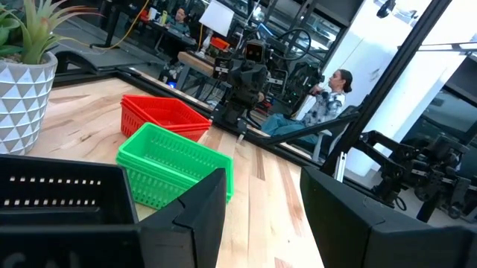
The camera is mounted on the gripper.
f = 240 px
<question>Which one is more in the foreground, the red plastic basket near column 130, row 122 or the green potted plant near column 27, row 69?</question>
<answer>Comparing how far the red plastic basket near column 130, row 122 and the green potted plant near column 27, row 69 are from the camera, the nearer is the green potted plant.</answer>
